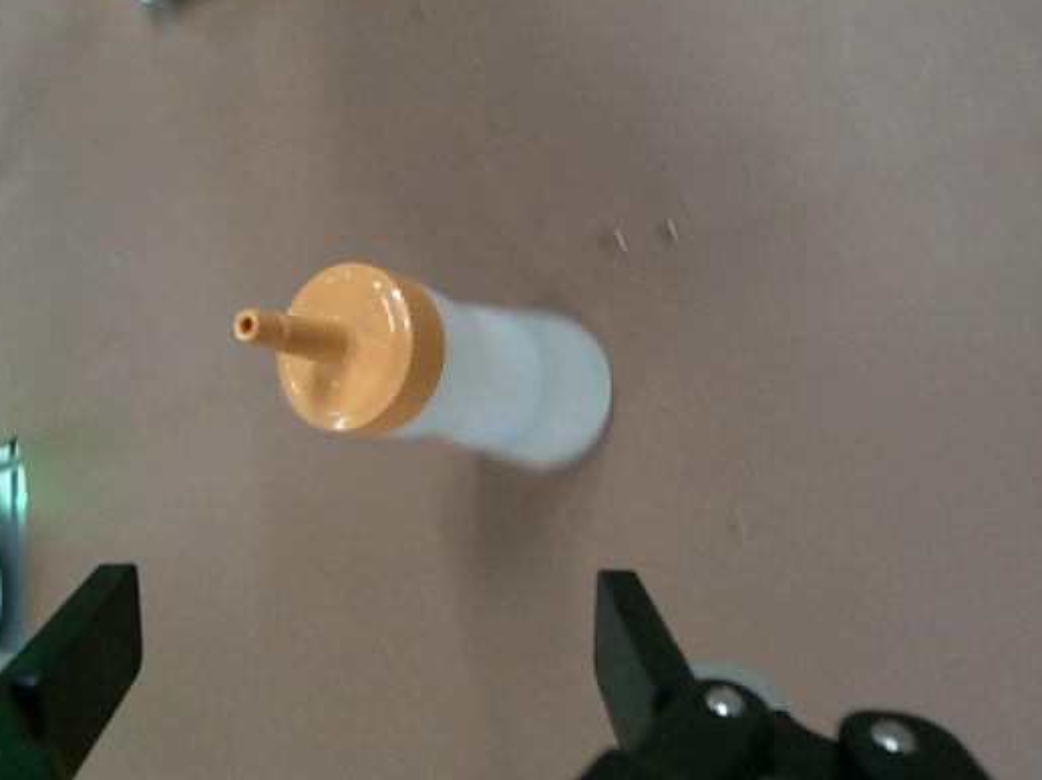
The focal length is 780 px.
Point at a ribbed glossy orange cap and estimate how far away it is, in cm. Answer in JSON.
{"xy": [361, 344], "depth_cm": 24.1}
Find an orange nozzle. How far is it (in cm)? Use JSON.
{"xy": [306, 338], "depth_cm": 23.6}
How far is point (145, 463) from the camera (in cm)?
51.2
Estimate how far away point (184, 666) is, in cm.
46.3
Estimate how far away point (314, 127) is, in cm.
48.3
